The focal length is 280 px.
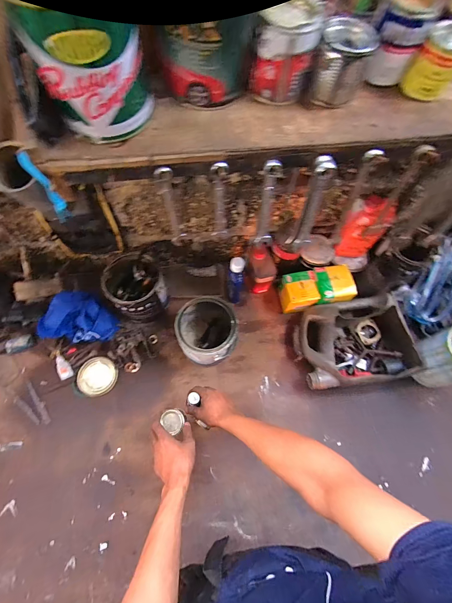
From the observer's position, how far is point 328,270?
797mm

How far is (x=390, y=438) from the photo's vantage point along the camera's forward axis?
0.740 metres

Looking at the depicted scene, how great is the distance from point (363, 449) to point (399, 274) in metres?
0.494

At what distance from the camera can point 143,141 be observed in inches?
12.99

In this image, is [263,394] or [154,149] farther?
[263,394]

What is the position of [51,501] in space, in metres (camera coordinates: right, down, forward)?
(-0.407, 0.467, 0.650)

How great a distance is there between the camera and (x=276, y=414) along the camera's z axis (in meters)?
0.740

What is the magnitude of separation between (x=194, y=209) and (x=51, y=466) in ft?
2.389

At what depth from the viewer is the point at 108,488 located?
659 mm

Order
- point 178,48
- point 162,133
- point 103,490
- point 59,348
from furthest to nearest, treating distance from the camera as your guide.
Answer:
point 59,348 > point 103,490 > point 162,133 > point 178,48

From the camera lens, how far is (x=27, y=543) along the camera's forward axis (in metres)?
0.615

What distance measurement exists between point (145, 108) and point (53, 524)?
2.776ft

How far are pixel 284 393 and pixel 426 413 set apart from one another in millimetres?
394

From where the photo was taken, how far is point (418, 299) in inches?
32.58

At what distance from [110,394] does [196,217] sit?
529mm

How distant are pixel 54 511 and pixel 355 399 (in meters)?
0.802

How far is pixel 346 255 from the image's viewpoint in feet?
2.783

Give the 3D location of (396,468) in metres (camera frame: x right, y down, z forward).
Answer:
(0.433, 0.422, 0.705)

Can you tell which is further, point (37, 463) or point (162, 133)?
point (37, 463)

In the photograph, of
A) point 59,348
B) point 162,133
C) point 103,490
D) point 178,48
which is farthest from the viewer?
point 59,348

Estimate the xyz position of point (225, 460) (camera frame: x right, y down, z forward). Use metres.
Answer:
(-0.001, 0.395, 0.692)

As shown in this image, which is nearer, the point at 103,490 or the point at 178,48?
the point at 178,48

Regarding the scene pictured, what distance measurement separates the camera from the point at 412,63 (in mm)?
350
